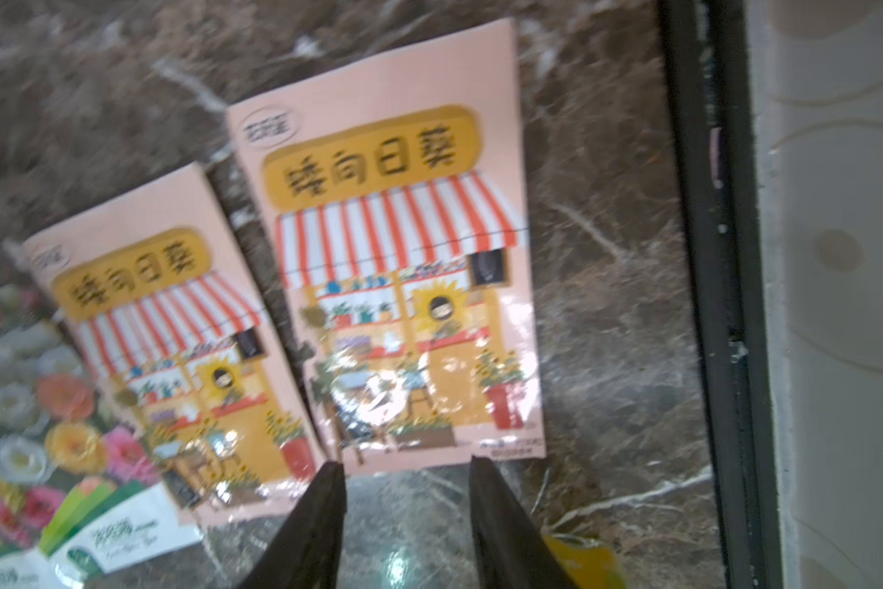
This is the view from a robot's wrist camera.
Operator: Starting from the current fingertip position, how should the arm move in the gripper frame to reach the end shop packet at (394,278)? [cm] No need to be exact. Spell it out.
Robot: one centimetre to the left, two centimetres up and seven centimetres forward
